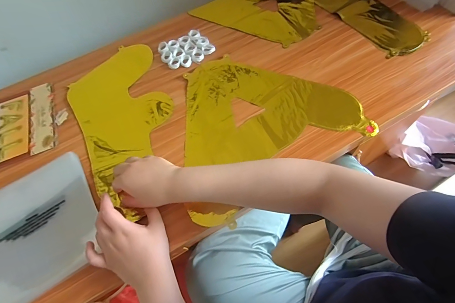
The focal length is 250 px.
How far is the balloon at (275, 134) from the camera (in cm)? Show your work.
Edge pixels: (186, 132), (378, 132)
Actual size ≈ 40.5 cm
Size in pixels = 378 − 186 = 192 px
Distance from the camera = focal length × actual size / size in pixels = 250 × 40.5 / 192 = 52.7 cm
